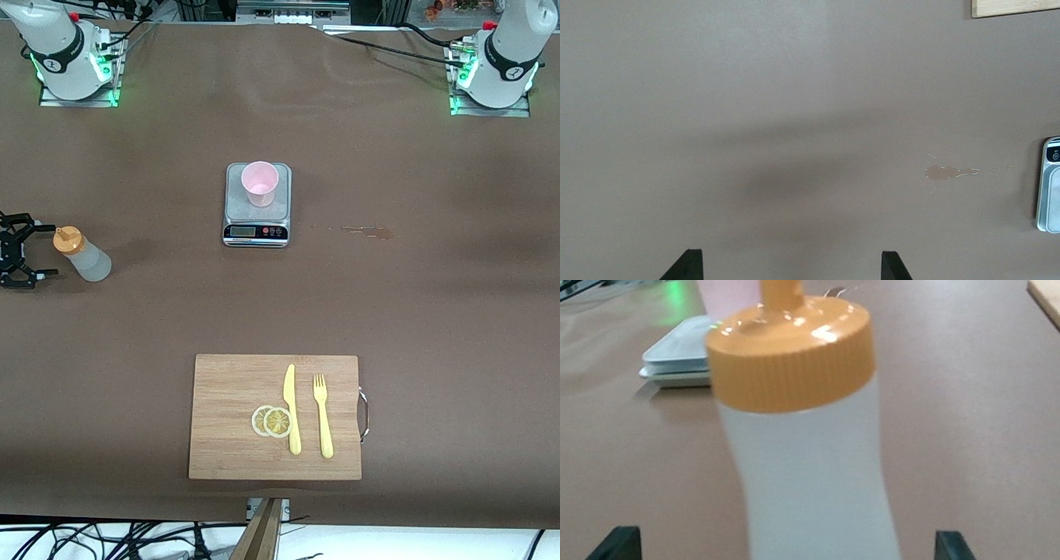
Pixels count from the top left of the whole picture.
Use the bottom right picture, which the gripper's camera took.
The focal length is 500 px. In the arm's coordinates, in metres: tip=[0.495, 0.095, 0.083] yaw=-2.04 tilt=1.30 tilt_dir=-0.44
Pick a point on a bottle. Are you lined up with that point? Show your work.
Bottle: pixel (812, 472)
Going straight down, the gripper lands at: (792, 540)
Error right in the picture: about 0.011 m
Error up in the picture: about -0.006 m (measured parallel to the ground, though from here the point appears above the landing spot)
Picture right, in the arm's axes = (cos(yaw), sin(yaw)) = (cos(-2.04), sin(-2.04)) = (-0.452, -0.892)
Picture up, in the arm's axes = (-sin(yaw), cos(yaw)) = (0.892, -0.452)
Move = error right * picture right + error up * picture up = 0.011 * (-0.452, -0.892) + (-0.006) * (0.892, -0.452) = (-0.010, -0.007) m
New position = tip + move = (0.495, 0.095) + (-0.010, -0.007) = (0.485, 0.088) m
Length of the move = sqrt((-0.010)^2 + (-0.007)^2) = 0.012 m
Lined up (within 0.02 m)? 0.012 < 0.02, so yes
